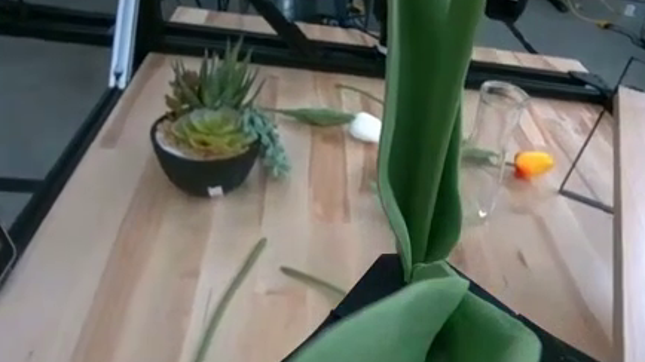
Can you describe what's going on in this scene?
A wooden table with a black frame holds a dark bowl of succulents, a clear glass vase, and some loose artificial-looking flowers, including a white one and an orange-yellow one. Large green leaves fill the foreground close to the camera, in front of a black object.
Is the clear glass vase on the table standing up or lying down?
The clear glass vase is standing upright.
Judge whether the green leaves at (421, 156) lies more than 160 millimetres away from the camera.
no
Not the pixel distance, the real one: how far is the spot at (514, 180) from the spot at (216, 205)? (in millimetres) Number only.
352
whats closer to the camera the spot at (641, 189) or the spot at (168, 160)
spot at (641, 189)
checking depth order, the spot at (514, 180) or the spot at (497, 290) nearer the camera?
spot at (497, 290)
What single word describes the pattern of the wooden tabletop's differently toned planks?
Striped
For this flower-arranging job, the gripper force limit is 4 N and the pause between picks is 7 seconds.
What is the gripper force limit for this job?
The gripper force limit is 4 N.
